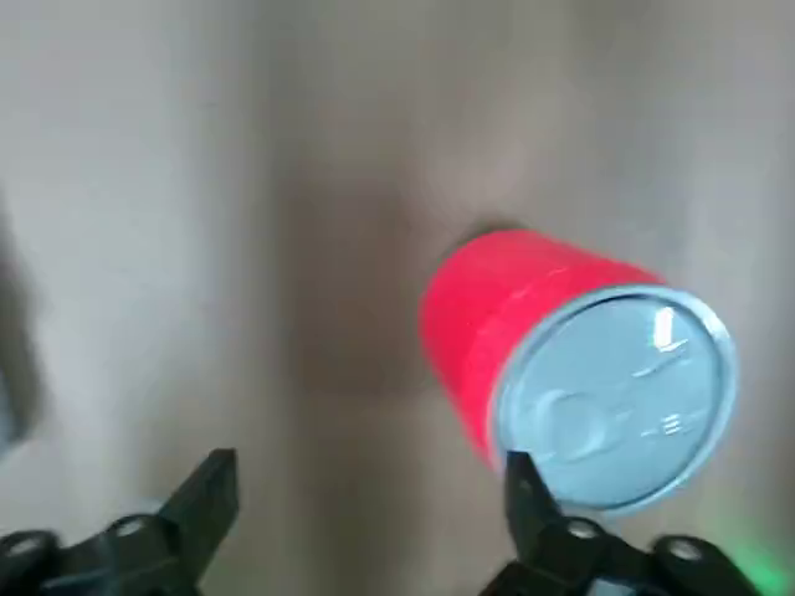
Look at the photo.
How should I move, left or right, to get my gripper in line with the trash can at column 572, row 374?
right
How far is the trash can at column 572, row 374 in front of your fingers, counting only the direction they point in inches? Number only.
5.8
